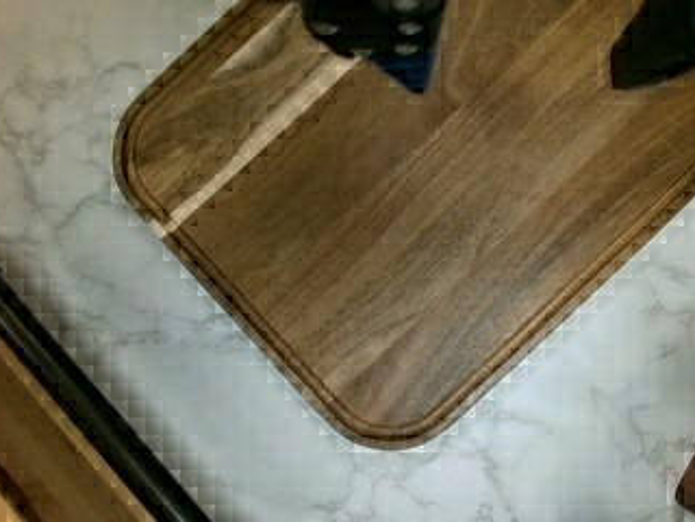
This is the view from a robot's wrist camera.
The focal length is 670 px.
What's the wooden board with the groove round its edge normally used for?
Cutting or serving food
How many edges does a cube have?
12 edges
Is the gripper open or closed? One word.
Open
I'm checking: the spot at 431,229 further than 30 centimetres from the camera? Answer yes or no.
yes
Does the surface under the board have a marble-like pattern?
Yes, it's pale with grey marble-like veining.
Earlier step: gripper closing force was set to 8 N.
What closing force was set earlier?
8 N
